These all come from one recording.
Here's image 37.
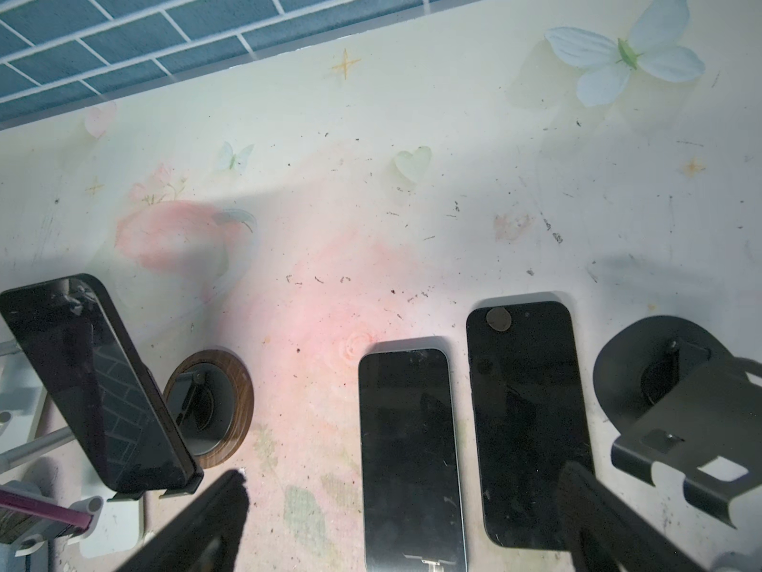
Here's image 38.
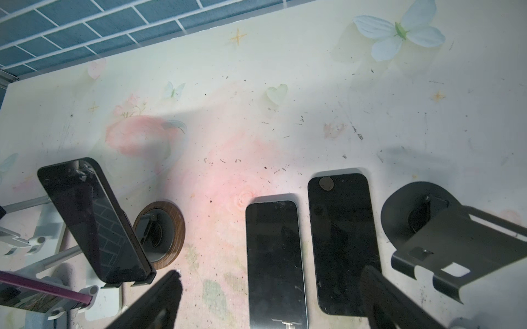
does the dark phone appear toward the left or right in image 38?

left

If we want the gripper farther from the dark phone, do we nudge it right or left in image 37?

right

